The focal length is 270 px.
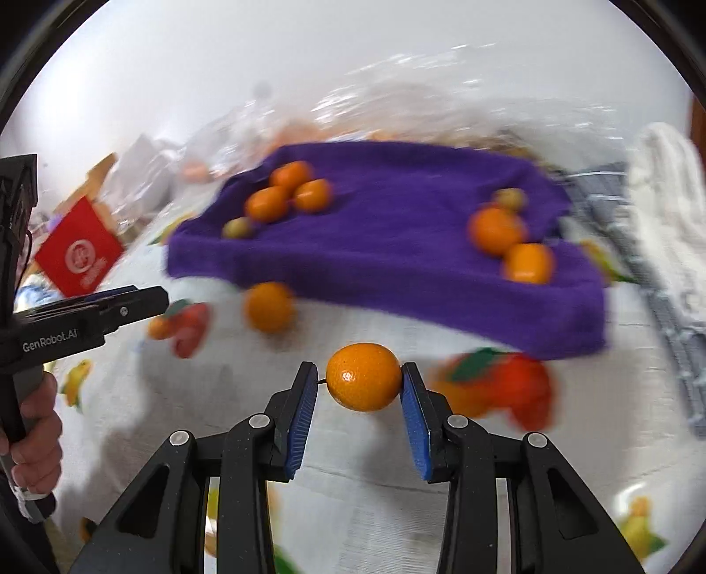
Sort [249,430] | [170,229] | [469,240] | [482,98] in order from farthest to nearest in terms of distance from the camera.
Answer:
[170,229], [482,98], [469,240], [249,430]

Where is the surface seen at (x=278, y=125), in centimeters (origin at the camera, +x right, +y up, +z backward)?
(-11.7, 25.6, -32.5)

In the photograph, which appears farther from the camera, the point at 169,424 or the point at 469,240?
the point at 469,240

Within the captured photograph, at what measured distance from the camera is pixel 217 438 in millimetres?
72

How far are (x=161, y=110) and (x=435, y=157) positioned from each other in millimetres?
648

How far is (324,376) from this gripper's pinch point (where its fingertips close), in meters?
0.033

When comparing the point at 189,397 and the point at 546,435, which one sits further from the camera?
the point at 189,397

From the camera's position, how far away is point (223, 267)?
20.3 cm

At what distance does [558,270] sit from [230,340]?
0.770ft

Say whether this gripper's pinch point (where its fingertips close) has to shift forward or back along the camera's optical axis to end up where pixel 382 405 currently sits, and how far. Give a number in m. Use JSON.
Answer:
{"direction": "back", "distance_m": 0.022}

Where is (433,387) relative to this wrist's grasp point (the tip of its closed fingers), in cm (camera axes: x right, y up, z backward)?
(4.0, -1.1, -1.2)

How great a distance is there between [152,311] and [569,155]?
0.476m

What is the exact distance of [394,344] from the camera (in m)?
0.161

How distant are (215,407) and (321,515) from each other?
0.093 meters

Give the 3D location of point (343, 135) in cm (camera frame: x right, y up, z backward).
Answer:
(-2.0, 22.2, -31.7)

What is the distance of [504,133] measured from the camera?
25.0 centimetres

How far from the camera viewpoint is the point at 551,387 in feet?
0.414

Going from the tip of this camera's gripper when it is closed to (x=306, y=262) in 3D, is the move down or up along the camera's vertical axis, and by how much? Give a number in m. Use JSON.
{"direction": "up", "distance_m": 0.062}

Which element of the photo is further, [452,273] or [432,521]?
[452,273]

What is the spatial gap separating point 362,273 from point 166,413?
0.548 feet

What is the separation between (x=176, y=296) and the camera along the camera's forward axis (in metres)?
0.216

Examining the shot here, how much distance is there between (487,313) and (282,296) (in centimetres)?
12.4

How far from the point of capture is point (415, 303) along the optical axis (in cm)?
16.2

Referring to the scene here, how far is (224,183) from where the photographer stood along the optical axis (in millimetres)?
261

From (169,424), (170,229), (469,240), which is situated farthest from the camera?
(170,229)

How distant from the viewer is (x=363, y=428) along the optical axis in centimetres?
13.1

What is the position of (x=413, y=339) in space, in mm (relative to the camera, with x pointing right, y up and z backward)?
(33, -23, -161)
